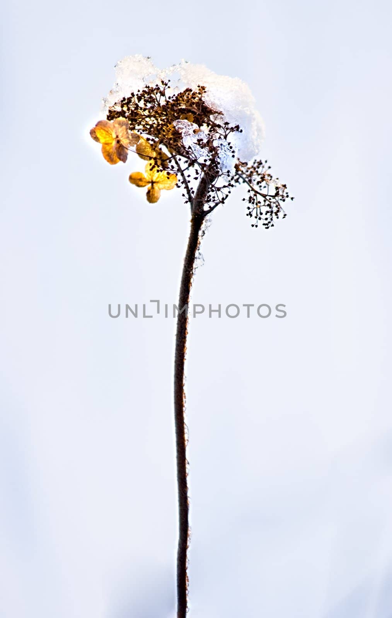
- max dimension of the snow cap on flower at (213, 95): 9.2 cm
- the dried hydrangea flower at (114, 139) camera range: 41.7 cm
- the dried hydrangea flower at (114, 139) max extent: 2.6 cm
